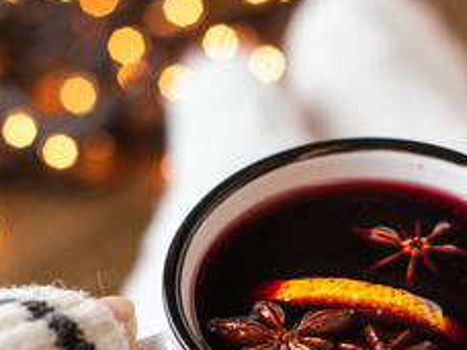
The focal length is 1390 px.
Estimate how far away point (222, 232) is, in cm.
31.7
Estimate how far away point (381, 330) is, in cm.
30.3
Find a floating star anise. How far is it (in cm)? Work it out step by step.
Location: (281, 344)
Opposite edges: (209, 328), (347, 326)
Size in the image = sqrt((347 - 209)^2 + (328 - 326)^2) = 138 px
Physical size ≈ 2.9 cm
Depth = focal length * physical size / size in the image = 1390 * 2.9 / 138 = 29.2 cm
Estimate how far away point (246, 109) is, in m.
0.543
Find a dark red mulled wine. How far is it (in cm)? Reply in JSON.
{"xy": [363, 295], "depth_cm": 30.9}
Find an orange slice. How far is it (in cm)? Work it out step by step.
Location: (363, 301)
Opposite edges: (263, 285), (459, 326)
Size in the image = sqrt((459 - 263)^2 + (326 - 285)^2) = 200 px
Physical size ≈ 4.5 cm
Depth = focal length * physical size / size in the image = 1390 * 4.5 / 200 = 31.3 cm
